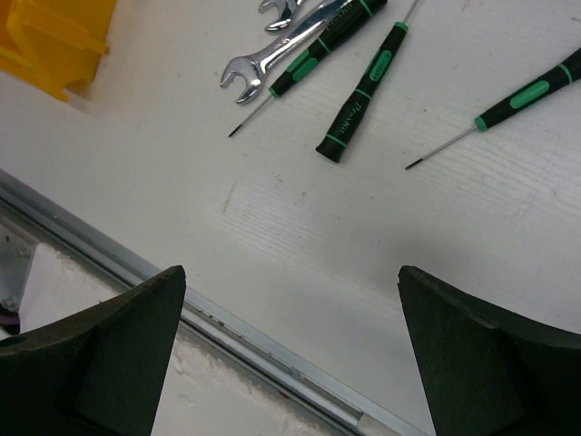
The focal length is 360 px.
Q: Moving a pointer leftward across the image, is the slim green-and-black-handled screwdriver at (349, 117) reached after the silver wrench at (252, 67)?
A: no
Q: After releasing the slim green-and-black-handled screwdriver at (349, 117), which way in the camera image should the wrist move to get to the silver wrench at (252, 67), left or right?
A: left
